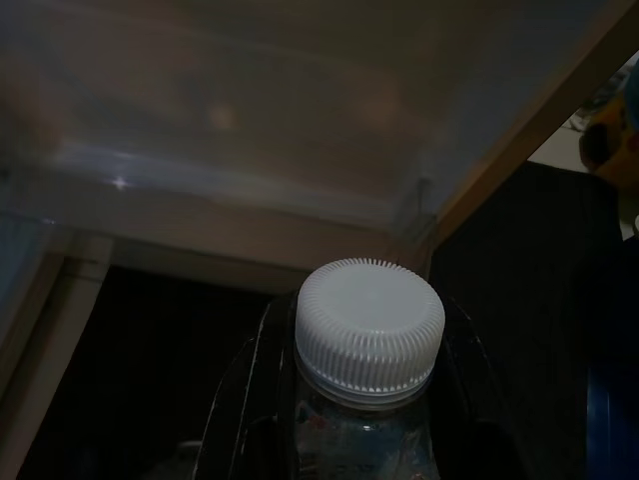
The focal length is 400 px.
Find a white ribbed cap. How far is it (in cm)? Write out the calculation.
Position in the image: (369, 324)
Opposite edges: (296, 320), (439, 343)
Size in the image = √((439 - 296)² + (343 - 320)²) = 145 px
Physical size ≈ 2.6 cm
Depth = focal length × physical size / size in the image = 400 × 2.6 / 145 = 7.2 cm
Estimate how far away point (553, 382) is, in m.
0.501
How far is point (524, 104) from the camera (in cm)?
19.4
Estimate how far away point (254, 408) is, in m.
0.065
